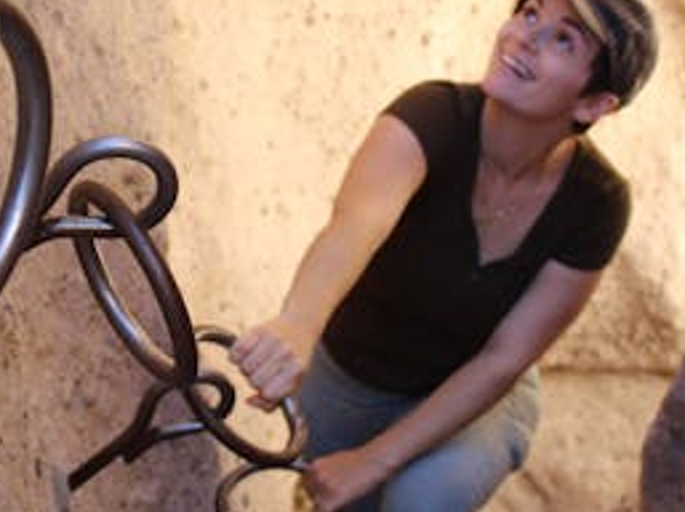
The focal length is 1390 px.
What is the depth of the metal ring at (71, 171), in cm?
91.4
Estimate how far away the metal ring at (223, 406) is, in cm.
108.4
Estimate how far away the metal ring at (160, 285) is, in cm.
93.5
